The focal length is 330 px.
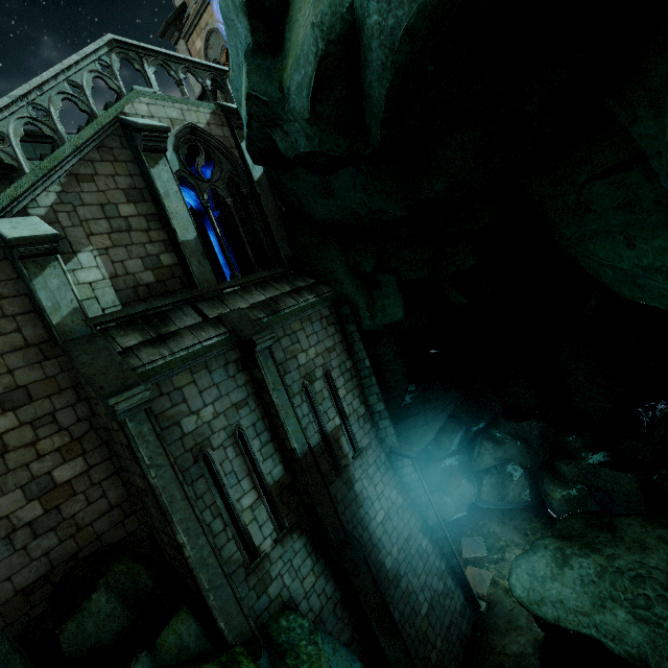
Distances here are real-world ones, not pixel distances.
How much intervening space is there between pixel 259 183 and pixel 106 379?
750 centimetres

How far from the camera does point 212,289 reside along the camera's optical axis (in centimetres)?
887

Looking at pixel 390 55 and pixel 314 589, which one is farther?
pixel 314 589

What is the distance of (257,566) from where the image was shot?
26.0 ft

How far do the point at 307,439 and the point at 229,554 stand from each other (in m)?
3.04

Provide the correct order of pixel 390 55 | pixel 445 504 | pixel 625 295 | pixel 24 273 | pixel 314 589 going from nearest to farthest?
pixel 390 55 < pixel 24 273 < pixel 625 295 < pixel 314 589 < pixel 445 504

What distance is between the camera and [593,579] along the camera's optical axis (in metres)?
8.15

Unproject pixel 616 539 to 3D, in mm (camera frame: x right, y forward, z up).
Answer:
(7456, 8820, -5416)

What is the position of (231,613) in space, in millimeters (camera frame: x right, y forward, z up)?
(-2092, 6797, -5682)

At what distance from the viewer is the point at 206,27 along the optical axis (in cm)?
1452

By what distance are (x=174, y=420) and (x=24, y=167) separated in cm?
591

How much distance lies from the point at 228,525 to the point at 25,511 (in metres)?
3.70

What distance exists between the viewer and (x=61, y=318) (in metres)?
6.48

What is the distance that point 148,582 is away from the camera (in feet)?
20.9

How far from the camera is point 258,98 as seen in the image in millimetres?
6258

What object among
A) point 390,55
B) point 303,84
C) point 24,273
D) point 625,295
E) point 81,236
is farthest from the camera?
point 625,295

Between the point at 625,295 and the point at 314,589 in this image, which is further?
the point at 314,589

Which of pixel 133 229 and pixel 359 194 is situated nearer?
pixel 359 194

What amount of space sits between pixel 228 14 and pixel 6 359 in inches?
303

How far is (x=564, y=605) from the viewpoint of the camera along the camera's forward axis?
8.02 m

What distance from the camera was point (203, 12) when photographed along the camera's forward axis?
14281 mm

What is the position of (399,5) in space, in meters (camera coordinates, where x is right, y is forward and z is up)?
(0.74, 3.79, 3.72)

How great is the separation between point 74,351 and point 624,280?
37.9ft
